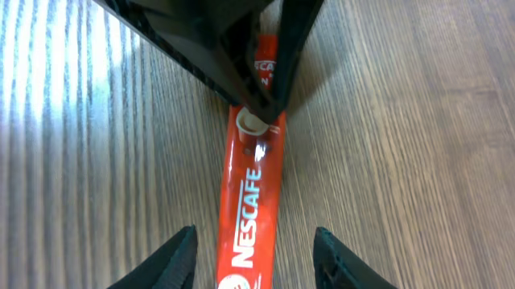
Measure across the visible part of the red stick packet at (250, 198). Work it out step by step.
Actual span ~ 2.9 cm
Edges: (221, 196), (279, 201)
Span in pixels = sqrt((279 - 221)**2 + (201 - 196)**2) = 58 px
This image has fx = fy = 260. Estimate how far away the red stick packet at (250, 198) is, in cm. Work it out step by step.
Depth = focal length * actual span / span in pixels = 260 * 2.9 / 58 = 13.0 cm
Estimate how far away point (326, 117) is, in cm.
15.5
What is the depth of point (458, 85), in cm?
17.2
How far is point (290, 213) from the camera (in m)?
0.142
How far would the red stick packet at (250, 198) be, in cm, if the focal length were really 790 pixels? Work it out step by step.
Depth = focal length * actual span / span in pixels = 790 * 2.9 / 58 = 39.5 cm
